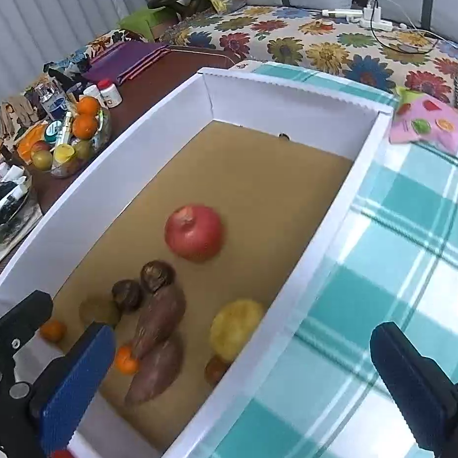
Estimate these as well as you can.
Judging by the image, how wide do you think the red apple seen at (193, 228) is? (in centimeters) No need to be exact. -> 7 centimeters.
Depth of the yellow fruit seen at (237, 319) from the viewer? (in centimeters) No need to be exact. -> 26 centimeters.
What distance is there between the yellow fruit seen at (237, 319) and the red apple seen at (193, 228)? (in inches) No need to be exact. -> 5 inches.
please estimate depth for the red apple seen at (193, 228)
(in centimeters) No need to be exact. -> 33 centimeters.
